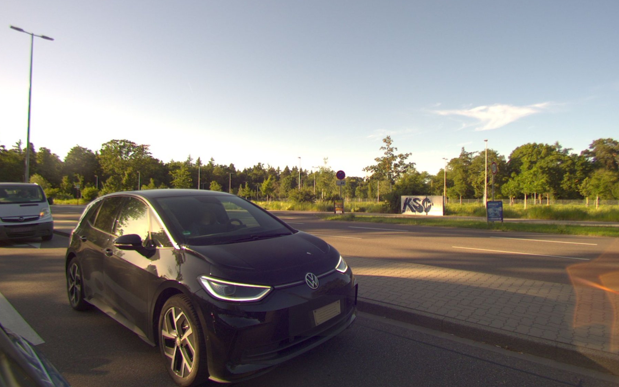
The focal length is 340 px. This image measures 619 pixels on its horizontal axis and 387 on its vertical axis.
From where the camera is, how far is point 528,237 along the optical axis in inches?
478

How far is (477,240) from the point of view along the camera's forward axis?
11079mm

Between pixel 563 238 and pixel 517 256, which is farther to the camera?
pixel 563 238

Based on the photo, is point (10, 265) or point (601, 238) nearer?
point (10, 265)

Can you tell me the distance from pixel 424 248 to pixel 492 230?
743 cm

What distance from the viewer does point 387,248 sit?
9.33 m

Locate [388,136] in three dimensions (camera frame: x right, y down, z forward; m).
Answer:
(6.64, -4.65, 28.79)

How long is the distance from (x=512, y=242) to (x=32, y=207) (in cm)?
1542

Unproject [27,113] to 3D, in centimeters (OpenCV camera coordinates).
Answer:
(-1883, -522, 2283)

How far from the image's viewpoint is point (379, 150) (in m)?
29.3

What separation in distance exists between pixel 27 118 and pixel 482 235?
27.9m

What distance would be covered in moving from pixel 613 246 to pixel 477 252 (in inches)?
185

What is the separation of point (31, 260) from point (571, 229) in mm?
18297

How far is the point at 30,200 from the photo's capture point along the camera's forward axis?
11.7 m

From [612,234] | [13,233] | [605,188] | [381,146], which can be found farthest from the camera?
[605,188]

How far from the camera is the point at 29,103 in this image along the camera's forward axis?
2284 centimetres

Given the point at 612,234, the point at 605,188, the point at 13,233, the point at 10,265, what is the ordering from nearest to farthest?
the point at 10,265
the point at 13,233
the point at 612,234
the point at 605,188

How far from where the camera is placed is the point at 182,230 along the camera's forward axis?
414 cm

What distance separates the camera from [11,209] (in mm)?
10798

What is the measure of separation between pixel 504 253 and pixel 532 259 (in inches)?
31.3

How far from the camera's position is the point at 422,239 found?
11.4 metres

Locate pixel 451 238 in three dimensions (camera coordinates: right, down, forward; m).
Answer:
(4.77, 1.47, 11.50)

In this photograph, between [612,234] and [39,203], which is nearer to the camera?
[39,203]
